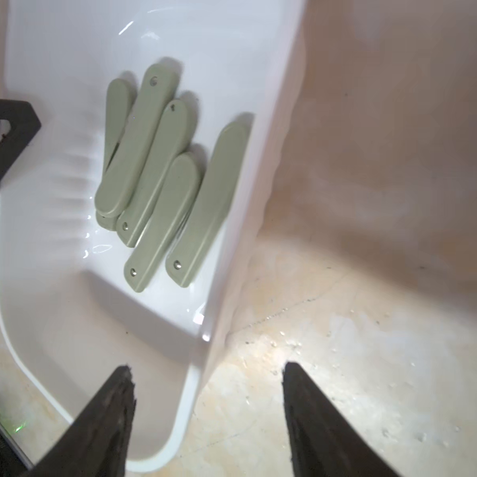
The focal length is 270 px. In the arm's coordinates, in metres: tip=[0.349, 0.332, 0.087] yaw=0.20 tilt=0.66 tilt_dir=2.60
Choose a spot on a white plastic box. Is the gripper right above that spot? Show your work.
White plastic box: at (75, 343)
Spot straight below the gripper: (265, 322)
Gap right in the image ≈ -0.138 m
Gap up in the image ≈ -0.031 m
Image right, in the arm's axes = (cos(yaw), sin(yaw)) = (cos(0.20), sin(0.20)) = (0.980, 0.199)
Image up, in the arm's axes = (-sin(yaw), cos(yaw)) = (-0.199, 0.980)
Move = gap right × image right + gap up × image up = -0.138 × (0.980, 0.199) + (-0.031) × (-0.199, 0.980) = (-0.129, -0.058) m
New position = tip + move = (0.349, 0.332) + (-0.129, -0.058) = (0.220, 0.274) m
Length of the move = √((-0.129)² + (-0.058)²) = 0.141 m
Lined up (within 0.02 m)? 0.141 ≥ 0.02, so no
